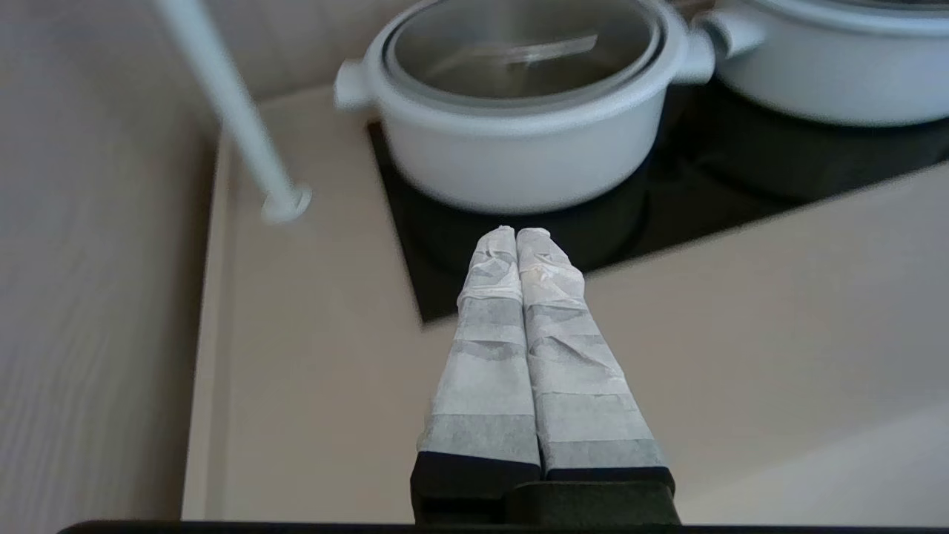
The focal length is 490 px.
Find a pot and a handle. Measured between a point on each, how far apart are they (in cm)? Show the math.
Pot: pixel (506, 150), depth ~ 43.9 cm
Handle: pixel (351, 87), depth ~ 52.6 cm
Gap in the image plane ~ 18.6 cm
Depth gap = 52.6 - 43.9 = 8.7 cm
Distance = sqrt(gap in the image plane**2 + depth gap**2) = sqrt(18.6**2 + 8.7**2) = 20.5 cm
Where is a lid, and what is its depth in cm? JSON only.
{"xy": [479, 53], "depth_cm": 65.8}
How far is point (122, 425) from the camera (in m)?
0.358
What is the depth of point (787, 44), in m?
0.521
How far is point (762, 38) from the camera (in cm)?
52.9
